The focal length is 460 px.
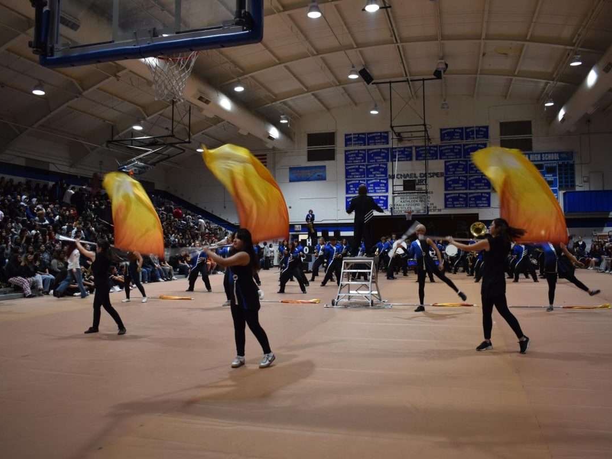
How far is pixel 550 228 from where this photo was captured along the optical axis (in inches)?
294

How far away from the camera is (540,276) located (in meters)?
20.0

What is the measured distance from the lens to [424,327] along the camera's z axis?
7958mm

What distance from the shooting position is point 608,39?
18179mm

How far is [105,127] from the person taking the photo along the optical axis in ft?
83.0

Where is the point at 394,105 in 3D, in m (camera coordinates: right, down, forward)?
(5.63, -7.83, 29.07)

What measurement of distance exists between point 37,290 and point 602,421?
14.6m

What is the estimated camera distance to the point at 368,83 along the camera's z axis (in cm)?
2367

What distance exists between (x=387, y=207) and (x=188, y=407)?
2615 centimetres

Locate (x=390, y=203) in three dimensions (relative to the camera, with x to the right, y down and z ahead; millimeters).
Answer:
(5376, -1629, 29269)

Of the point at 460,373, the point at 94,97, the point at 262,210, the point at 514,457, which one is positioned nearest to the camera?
the point at 514,457

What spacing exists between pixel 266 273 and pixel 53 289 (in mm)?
12646

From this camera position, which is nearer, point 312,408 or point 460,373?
point 312,408

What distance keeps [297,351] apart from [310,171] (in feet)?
83.2

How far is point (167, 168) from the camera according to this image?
34462mm

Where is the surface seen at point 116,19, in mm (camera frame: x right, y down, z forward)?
(-2715, -3016, 6584)

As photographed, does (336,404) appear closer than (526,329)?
Yes

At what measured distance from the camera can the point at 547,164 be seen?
1085 inches

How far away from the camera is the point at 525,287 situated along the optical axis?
1549 centimetres

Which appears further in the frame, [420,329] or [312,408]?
[420,329]

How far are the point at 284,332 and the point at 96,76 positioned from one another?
1647 cm

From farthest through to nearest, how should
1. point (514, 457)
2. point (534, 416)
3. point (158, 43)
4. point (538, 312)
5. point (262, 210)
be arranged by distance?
point (538, 312) → point (262, 210) → point (158, 43) → point (534, 416) → point (514, 457)

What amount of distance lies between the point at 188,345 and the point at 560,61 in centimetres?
2191
